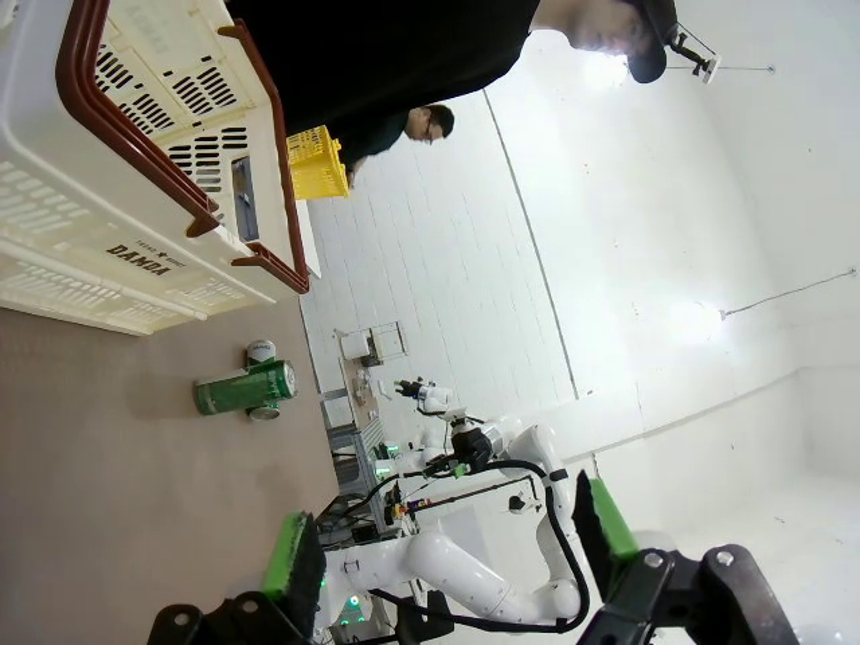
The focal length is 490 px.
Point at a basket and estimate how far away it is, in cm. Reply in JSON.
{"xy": [317, 171], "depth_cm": 134.4}
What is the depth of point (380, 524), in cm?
253.3
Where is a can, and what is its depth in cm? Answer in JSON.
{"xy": [264, 383], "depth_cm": 58.2}
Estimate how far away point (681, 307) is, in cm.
406.2
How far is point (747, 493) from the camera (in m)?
3.89
